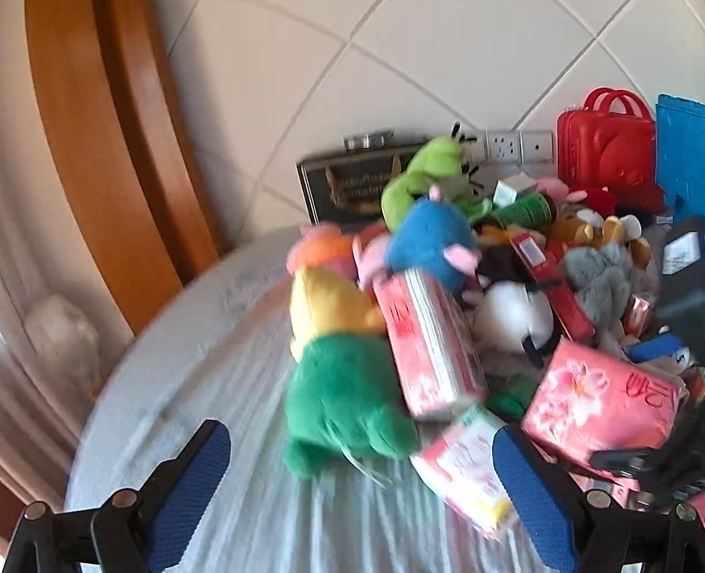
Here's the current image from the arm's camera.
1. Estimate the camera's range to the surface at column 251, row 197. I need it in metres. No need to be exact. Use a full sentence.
The distance between the lens and the surface at column 251, row 197 is 0.88m.
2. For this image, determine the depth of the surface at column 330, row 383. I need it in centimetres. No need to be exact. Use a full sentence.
The surface at column 330, row 383 is at a depth of 27cm.
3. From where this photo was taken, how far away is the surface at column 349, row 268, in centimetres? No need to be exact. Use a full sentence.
The surface at column 349, row 268 is at a depth of 51cm.
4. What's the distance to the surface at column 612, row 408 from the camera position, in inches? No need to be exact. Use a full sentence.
The camera sees the surface at column 612, row 408 at a depth of 7in.
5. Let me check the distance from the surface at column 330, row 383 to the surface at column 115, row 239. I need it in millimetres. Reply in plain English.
Straight-line distance, the surface at column 330, row 383 to the surface at column 115, row 239: 848mm.
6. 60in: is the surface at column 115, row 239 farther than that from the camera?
Nope
